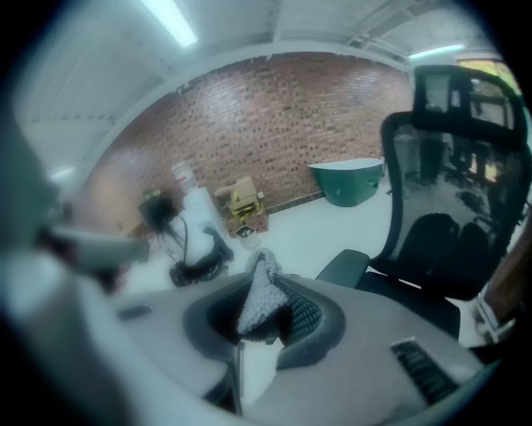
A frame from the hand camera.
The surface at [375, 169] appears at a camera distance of 141 centimetres.
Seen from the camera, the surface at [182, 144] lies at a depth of 156 centimetres.
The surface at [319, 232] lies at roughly 143 centimetres from the camera.
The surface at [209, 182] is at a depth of 183 centimetres.
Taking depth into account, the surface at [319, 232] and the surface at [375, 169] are 124 centimetres apart.
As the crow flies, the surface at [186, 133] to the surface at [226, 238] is 172 centimetres.
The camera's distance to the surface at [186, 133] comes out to 149 centimetres.
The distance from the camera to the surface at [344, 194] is 153 centimetres.
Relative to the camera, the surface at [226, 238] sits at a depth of 190 centimetres.
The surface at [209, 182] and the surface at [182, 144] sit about 73 centimetres from each other.
